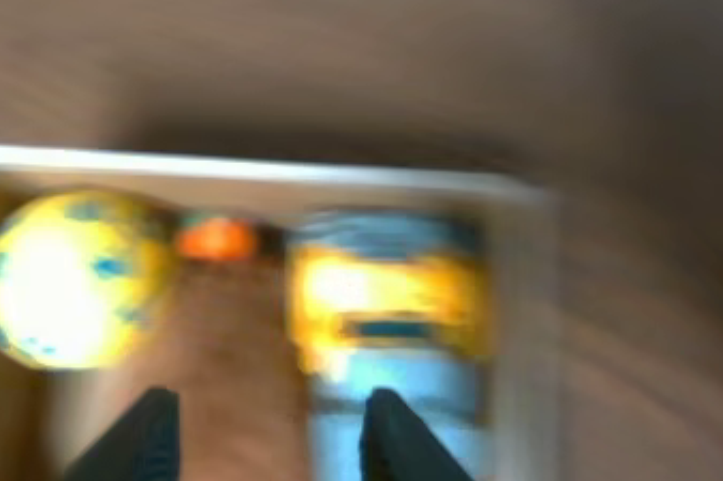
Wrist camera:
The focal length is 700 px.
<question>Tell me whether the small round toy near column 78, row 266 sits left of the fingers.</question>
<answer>yes</answer>
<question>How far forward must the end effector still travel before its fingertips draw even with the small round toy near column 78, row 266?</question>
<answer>The remaining forward travel before the fingers are even with the small round toy near column 78, row 266 is 12.3 centimeters.</answer>
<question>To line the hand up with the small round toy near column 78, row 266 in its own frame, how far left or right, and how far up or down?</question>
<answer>To center the small round toy near column 78, row 266 on the tool axis, the gripper moves 6.1 centimeters to the left and 4.5 centimeters down.</answer>
